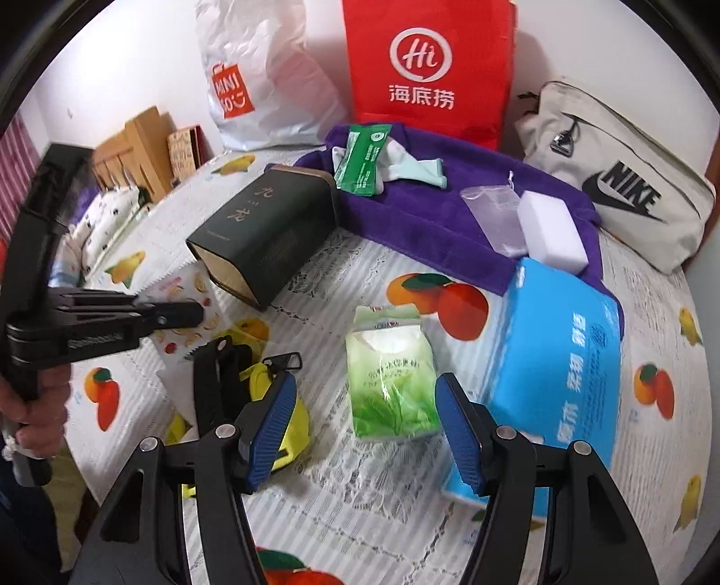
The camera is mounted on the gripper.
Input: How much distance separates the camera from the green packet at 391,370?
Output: 0.163m
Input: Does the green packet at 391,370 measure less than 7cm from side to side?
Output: yes
